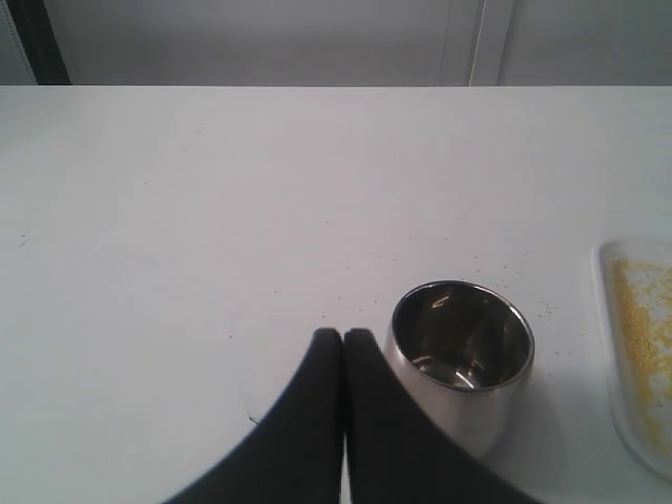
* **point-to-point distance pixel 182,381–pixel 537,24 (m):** 0.920
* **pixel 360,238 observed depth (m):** 0.411
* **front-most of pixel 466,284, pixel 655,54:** pixel 466,284
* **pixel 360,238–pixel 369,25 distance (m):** 0.640
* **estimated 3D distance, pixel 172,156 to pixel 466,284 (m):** 0.345
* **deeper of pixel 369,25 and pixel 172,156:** pixel 369,25
